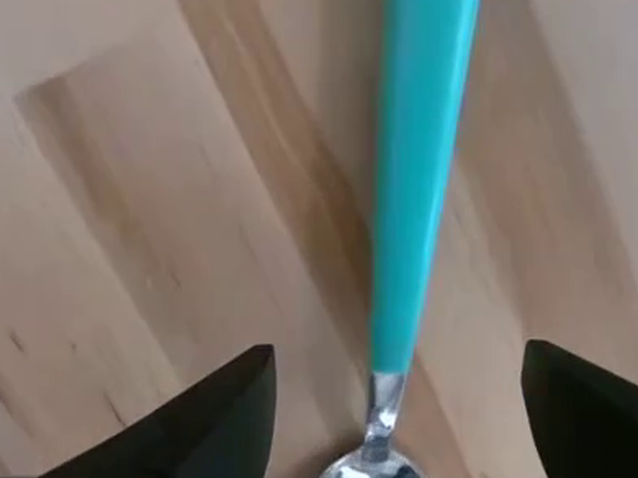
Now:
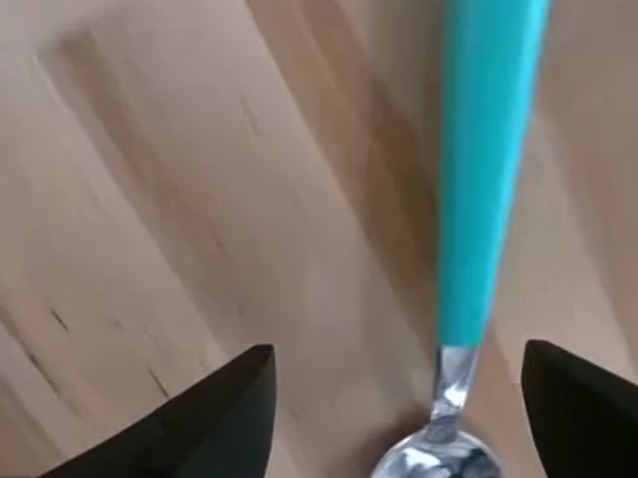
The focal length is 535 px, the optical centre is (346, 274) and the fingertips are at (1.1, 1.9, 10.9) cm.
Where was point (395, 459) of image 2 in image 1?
[332, 477]
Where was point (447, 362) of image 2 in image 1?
[380, 388]
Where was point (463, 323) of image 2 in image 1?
[394, 352]
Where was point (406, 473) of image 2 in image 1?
out of view
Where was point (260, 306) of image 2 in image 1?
[213, 333]
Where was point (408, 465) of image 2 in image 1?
out of view
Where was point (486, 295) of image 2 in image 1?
[413, 327]
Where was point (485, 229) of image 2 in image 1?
[413, 272]
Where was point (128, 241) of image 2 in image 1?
[89, 270]
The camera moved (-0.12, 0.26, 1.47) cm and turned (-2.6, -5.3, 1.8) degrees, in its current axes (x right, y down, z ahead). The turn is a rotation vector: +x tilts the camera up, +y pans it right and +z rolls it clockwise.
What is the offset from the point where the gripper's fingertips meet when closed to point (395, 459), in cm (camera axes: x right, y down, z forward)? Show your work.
In image 1: (332, 477)
Lens distortion: small
Corrected for the turn = (332, 477) rotated by (2.6, 5.3, -1.8) degrees = (387, 450)
Disparity in y = 450 - 459 = -9 px, too small to triangulate
Depth ~ 13.2 cm
Right of the camera = (x - centre x) * depth / focal length = (395 - 346) * 13.2 / 535 = 1.2 cm
Down from the camera = (y - centre y) * depth / focal length = (459 - 274) * 13.2 / 535 = 4.6 cm
Offset = (right, down, depth) - fingertips = (1.2, 4.6, 13.2) - (1.1, 1.9, 10.9) = (0.1, 2.7, 2.3) cm
Between the fingers? no
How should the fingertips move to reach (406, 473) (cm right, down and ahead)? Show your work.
In image 1: out of view, so can't triangulate
Depth ~ 13.2 cm
Right of the camera = (x - centre x) * depth / focal length = (406 - 346) * 13.2 / 535 = 1.5 cm
Down from the camera = (y - centre y) * depth / focal length = (473 - 274) * 13.2 / 535 = 4.9 cm
Offset = (right, down, depth) - fingertips = (1.5, 4.9, 13.2) - (1.1, 1.9, 10.9) = (0.4, 3.0, 2.3) cm
Between the fingers? no
